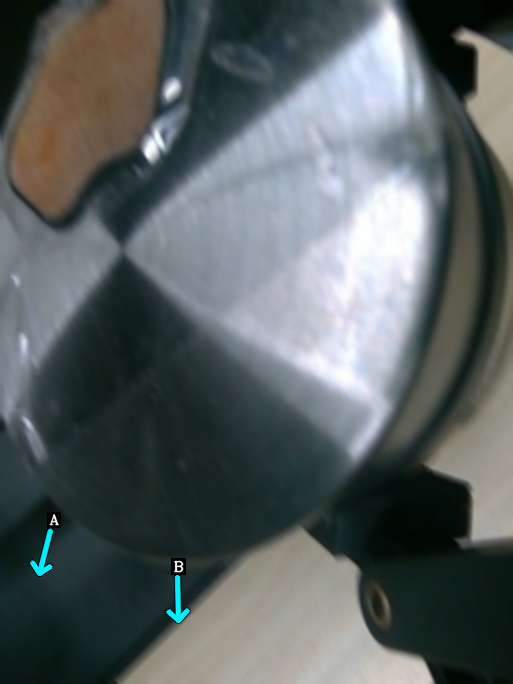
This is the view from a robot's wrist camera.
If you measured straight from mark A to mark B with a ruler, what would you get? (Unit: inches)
4.5
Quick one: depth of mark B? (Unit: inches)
12.3
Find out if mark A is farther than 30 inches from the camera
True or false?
False.
